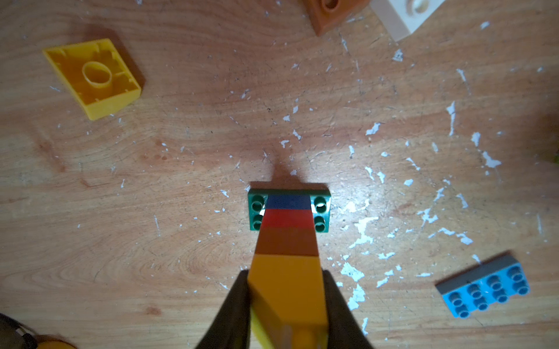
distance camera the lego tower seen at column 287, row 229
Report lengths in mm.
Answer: 110
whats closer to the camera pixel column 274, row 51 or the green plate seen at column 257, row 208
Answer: pixel column 274, row 51
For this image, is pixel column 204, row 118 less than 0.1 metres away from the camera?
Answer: no
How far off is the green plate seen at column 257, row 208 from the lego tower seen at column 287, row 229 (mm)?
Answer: 47
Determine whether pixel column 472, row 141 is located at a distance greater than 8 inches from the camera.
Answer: no
